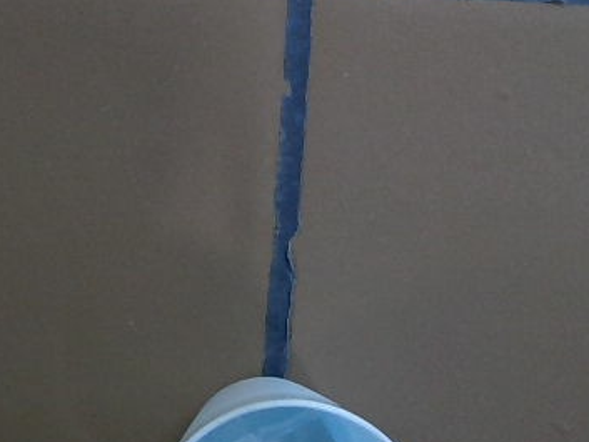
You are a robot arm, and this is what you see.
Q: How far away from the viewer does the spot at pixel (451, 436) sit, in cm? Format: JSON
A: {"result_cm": 29.8}
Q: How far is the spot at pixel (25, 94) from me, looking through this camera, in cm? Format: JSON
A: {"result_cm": 28.0}
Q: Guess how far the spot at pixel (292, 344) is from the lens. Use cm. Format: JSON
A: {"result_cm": 29.1}
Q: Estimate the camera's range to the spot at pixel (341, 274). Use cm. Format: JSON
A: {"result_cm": 29.4}
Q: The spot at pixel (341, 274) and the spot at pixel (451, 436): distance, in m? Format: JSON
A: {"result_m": 0.071}
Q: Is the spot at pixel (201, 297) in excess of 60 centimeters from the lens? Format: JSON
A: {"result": false}
